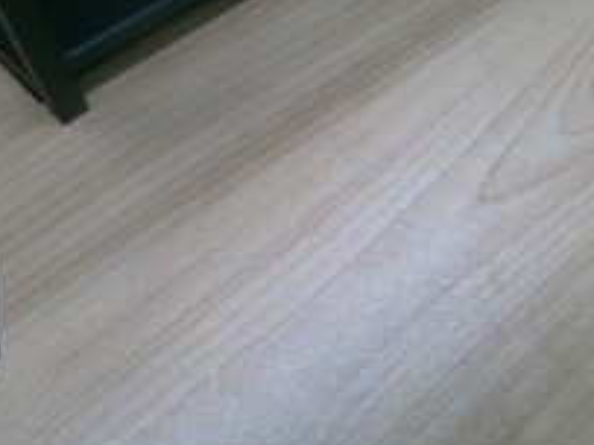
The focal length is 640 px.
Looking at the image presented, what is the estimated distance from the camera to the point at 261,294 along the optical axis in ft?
0.429

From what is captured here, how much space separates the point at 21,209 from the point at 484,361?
112mm

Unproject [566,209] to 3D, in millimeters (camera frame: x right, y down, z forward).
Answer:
(55, -3, 136)

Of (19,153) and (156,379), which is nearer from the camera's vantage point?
(156,379)

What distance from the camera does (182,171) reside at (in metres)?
0.157

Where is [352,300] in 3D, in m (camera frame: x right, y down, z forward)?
(0.011, 0.015, 0.127)

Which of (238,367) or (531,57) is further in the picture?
(531,57)

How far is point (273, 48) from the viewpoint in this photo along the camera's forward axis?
0.188m

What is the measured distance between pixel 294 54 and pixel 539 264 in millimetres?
94

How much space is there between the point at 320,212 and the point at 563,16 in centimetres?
9.5

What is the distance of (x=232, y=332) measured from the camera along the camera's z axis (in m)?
0.125

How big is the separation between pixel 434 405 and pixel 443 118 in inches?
2.97

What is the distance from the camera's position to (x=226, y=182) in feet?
0.502

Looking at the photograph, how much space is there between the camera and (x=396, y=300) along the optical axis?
0.126 metres

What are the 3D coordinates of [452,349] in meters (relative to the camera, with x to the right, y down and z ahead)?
(0.027, 0.023, 0.118)

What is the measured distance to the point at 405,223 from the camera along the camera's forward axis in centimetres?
13.9

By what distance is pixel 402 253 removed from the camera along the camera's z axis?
13.3cm

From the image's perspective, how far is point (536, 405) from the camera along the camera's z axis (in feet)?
0.359

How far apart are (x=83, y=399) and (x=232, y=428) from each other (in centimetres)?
3.0

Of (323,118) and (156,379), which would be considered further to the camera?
(323,118)

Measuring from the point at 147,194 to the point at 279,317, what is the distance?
5.0cm
